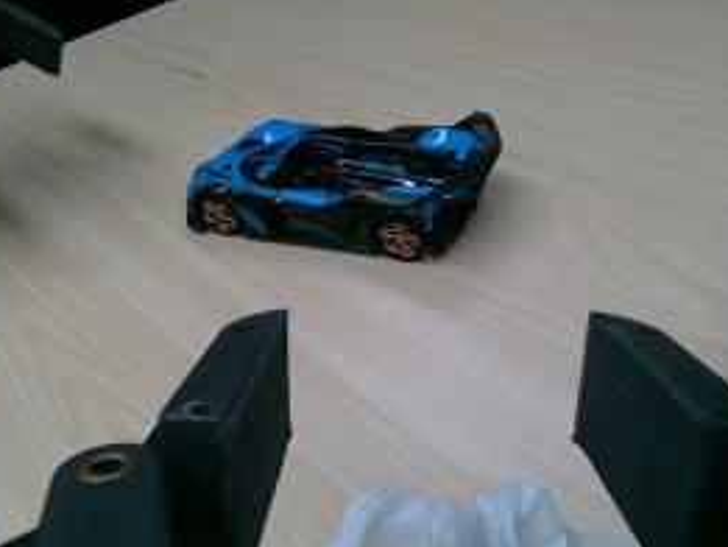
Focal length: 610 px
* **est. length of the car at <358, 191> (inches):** 5
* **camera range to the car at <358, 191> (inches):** 10
